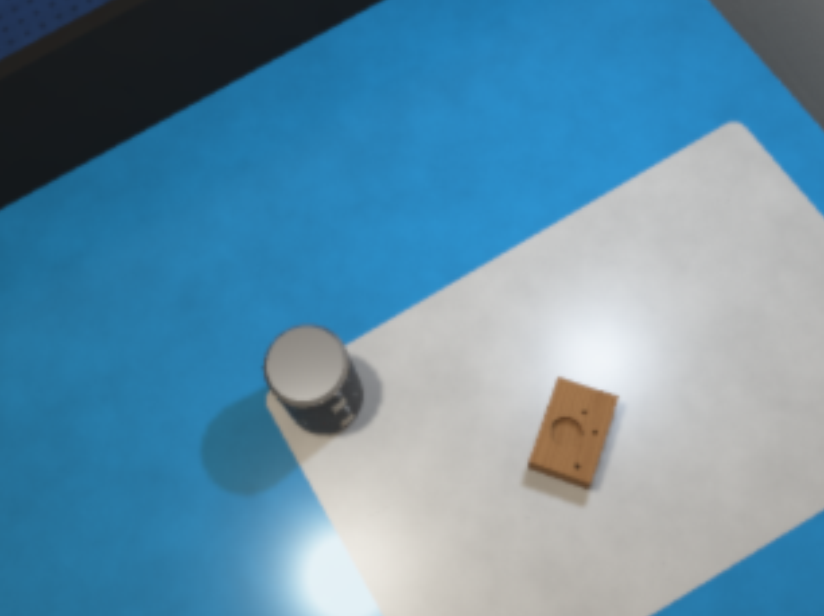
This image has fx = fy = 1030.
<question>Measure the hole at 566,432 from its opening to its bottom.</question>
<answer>1.0 cm</answer>
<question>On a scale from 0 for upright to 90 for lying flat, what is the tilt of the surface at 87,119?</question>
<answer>0°</answer>
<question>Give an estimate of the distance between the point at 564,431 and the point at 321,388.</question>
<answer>22.3 cm</answer>
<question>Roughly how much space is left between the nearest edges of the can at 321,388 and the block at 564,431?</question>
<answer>16.1 cm</answer>
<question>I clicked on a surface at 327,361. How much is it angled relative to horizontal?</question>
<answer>1°</answer>
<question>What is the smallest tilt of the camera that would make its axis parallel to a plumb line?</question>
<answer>21°</answer>
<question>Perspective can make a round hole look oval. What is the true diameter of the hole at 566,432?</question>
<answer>2.8 cm</answer>
